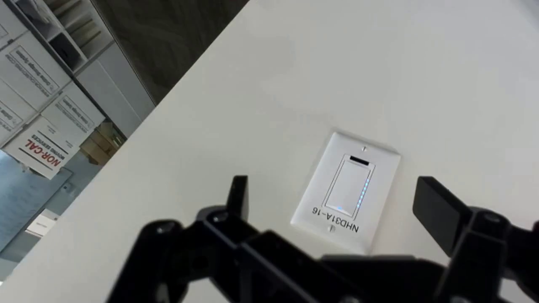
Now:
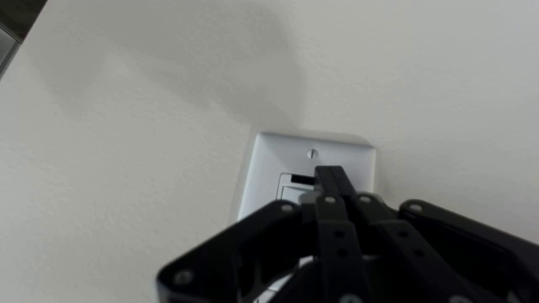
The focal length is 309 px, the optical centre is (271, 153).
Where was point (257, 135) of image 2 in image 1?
[334, 133]
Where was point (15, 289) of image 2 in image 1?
[183, 177]
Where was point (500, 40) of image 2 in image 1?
[489, 116]
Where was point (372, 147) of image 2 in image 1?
[398, 154]
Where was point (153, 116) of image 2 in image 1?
[275, 108]
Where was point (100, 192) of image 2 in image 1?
[238, 140]
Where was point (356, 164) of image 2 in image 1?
[387, 160]
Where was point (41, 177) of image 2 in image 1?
[206, 124]
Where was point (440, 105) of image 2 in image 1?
[444, 142]
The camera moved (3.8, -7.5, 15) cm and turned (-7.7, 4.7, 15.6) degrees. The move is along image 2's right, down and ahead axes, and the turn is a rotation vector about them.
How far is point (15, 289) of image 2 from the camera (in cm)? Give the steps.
In image 1: (183, 177)
Lens distortion: small
With the camera's turn undone = (183, 177) rotated by (7.7, -4.7, -15.6) degrees = (160, 163)
Parallax in x = 160 - 15 = 145 px
Pixels from centre = 160 - 271 = -111 px
Depth = (focal length * move right - pixels from centre * move ahead) / parallax = (309 * 3.8 - (-111) * 15) / 145 = (1174.2 - (-1665)) / 145 = 2839.2 / 145 = 19.6 cm
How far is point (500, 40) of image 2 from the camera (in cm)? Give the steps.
In image 1: (489, 116)
Lens distortion: small
With the camera's turn undone = (489, 116) rotated by (7.7, -4.7, -15.6) degrees = (438, 23)
Parallax in x = 438 - 500 = -62 px
Pixels from centre = 438 - 271 = 167 px
Depth = (focal length * move right - pixels from centre * move ahead) / parallax = (309 * 3.8 - 167 * 15) / (-62) = (1174.2 - 2505) / (-62) = -1330.8 / (-62) = 21.5 cm
